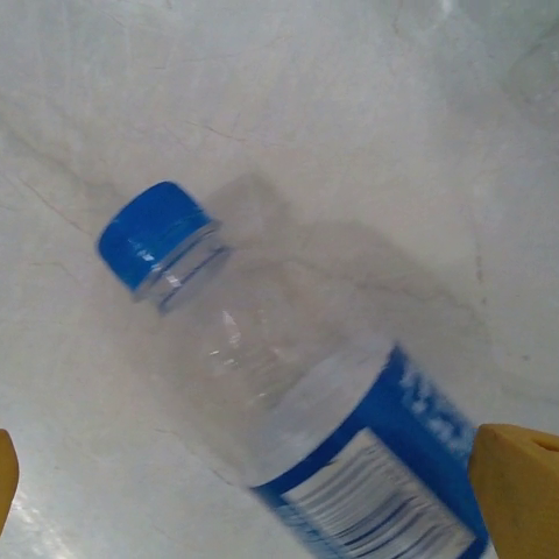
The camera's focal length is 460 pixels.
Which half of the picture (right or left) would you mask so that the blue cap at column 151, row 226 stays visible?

right

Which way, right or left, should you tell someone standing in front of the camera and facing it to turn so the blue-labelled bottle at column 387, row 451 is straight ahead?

left

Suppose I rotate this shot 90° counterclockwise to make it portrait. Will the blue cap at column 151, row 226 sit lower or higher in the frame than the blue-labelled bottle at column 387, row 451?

lower

